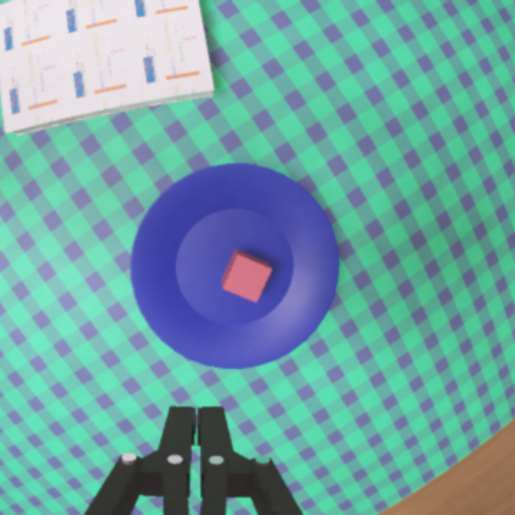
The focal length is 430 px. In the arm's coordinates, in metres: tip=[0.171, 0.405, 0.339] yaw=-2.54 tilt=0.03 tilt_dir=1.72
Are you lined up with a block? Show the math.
Block: pixel (246, 275)
Going straight down, the gripper lands at: (201, 274)
Gap right in the picture: about 0.043 m
Gap up in the picture: about 0.008 m
Picture right, in the arm's axes = (cos(yaw), sin(yaw)) = (cos(-2.54), sin(-2.54)) = (-0.824, -0.566)
Picture up, in the arm's axes = (-sin(yaw), cos(yaw)) = (0.566, -0.824)
Move = gap right * picture right + gap up * picture up = 0.043 * (-0.824, -0.566) + 0.008 * (0.566, -0.824) = (-0.031, -0.031) m
Target = tip + move = (0.171, 0.405) + (-0.031, -0.031) = (0.140, 0.374) m
Distance to move = sqrt((-0.031)^2 + (-0.031)^2) = 0.044 m
Lined up (within 0.02 m)? 0.044 >= 0.02, so no
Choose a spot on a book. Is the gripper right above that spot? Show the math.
Book: pixel (96, 57)
Going straight down, the gripper lands at: (201, 274)
Gap right in the picture: about -0.106 m
Gap up in the picture: about 0.222 m
Picture right, in the arm's axes = (cos(yaw), sin(yaw)) = (cos(-2.54), sin(-2.54)) = (-0.824, -0.566)
Picture up, in the arm's axes = (-sin(yaw), cos(yaw)) = (0.566, -0.824)
Move = gap right * picture right + gap up * picture up = -0.106 * (-0.824, -0.566) + 0.222 * (0.566, -0.824) = (0.213, -0.123) m
Target = tip + move = (0.171, 0.405) + (0.213, -0.123) = (0.384, 0.282) m
Distance to move = sqrt(0.213^2 + (-0.123)^2) = 0.246 m
Lined up (within 0.02 m)? 0.246 >= 0.02, so no
